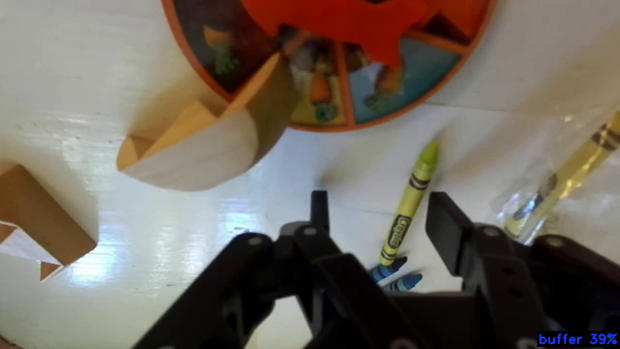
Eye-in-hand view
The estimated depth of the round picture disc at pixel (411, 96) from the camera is 5.0in.
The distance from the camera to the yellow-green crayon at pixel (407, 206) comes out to 6.6in.
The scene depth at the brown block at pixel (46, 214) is 6.3in.
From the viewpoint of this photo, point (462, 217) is 5.4in away.
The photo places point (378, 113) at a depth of 5.2in.
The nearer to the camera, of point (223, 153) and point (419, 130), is point (223, 153).
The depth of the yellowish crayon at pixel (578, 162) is 6.2in.
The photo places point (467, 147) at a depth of 5.9in.
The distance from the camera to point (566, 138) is 5.8in.
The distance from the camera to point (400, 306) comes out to 3.5in.
